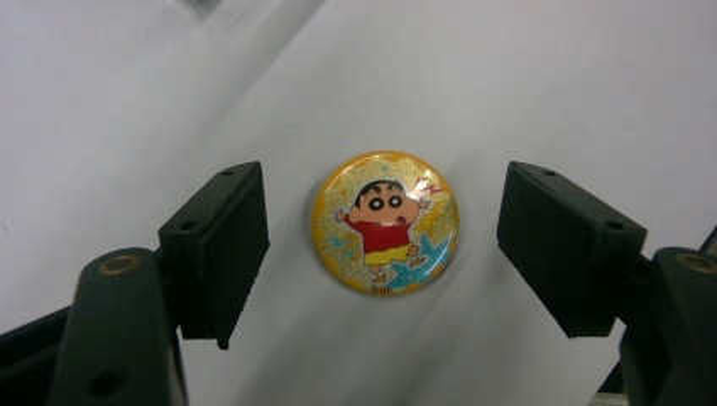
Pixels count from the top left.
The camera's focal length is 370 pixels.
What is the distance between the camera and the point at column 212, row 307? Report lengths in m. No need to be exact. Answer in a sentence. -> The point at column 212, row 307 sits about 0.07 meters away.
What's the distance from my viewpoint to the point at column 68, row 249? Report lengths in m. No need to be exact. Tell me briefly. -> Depth: 0.11 meters.
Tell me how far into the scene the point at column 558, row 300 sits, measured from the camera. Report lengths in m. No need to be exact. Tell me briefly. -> 0.07 meters.
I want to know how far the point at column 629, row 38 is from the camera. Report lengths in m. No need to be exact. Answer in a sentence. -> Its depth is about 0.13 meters.
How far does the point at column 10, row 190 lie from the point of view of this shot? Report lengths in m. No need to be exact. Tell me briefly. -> About 0.12 meters.
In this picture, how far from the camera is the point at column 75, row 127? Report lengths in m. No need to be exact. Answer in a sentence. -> The depth is 0.12 meters.
